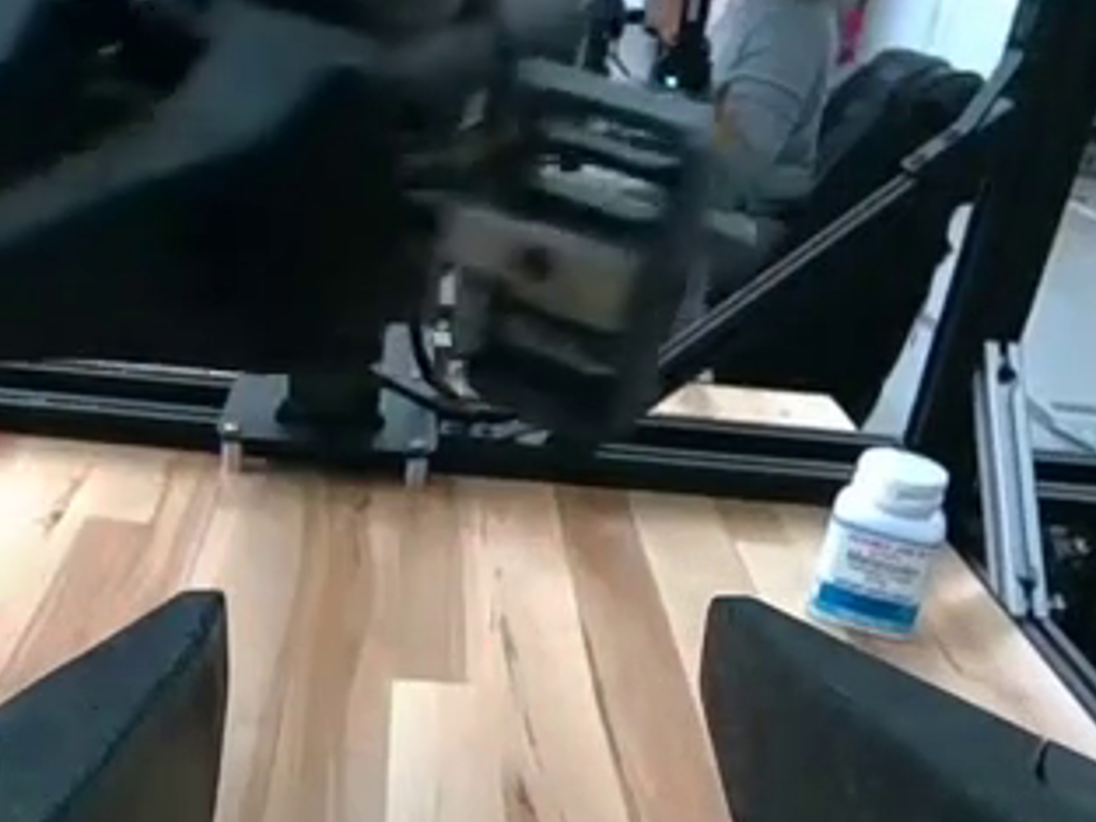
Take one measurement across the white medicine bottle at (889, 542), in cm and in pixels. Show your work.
Physical size ≈ 5.0 cm
Edge pixels: (832, 525), (932, 556)
Apparent size = √((932 - 832)² + (556 - 525)²) = 105 px
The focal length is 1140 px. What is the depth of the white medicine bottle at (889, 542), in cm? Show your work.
Distance from the camera = focal length · physical size / apparent size = 1140 · 5.0 / 105 = 54.3 cm
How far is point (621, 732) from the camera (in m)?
0.490
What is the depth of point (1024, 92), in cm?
59.2
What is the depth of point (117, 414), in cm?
70.2
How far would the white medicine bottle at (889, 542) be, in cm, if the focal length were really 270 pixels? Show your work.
Distance from the camera = focal length · physical size / apparent size = 270 · 5.0 / 105 = 12.9 cm
